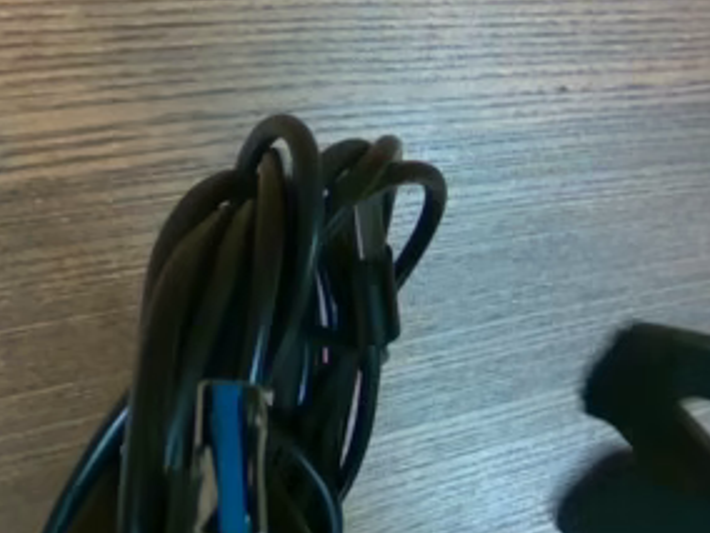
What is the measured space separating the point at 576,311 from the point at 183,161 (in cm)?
13.5

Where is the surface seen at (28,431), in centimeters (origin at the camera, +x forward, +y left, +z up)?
(17.2, 7.2, -3.7)

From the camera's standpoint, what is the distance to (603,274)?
10.46 inches

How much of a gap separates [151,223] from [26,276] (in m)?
0.03

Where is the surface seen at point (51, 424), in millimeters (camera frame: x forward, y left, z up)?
(175, 68, -36)

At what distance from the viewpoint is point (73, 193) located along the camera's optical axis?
0.17 meters

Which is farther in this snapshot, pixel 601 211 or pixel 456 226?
pixel 601 211

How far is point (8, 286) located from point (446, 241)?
118 mm

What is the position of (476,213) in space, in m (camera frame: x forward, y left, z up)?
(0.234, -0.032, 0.015)

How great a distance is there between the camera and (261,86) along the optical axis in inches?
7.52

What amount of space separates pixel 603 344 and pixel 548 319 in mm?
26

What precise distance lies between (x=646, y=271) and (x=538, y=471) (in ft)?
0.23

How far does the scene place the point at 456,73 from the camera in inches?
8.77

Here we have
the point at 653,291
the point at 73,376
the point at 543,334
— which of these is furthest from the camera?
the point at 653,291

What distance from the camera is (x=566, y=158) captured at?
250mm

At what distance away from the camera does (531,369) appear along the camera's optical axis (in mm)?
254

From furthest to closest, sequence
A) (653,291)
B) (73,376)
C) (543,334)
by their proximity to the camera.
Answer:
(653,291) → (543,334) → (73,376)

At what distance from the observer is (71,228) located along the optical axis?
0.559 ft

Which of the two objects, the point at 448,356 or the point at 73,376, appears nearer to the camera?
the point at 73,376

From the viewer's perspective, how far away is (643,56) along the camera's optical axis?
10.29 inches

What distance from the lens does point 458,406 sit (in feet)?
0.79

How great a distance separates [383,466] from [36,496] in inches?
3.73

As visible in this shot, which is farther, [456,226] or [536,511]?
[536,511]
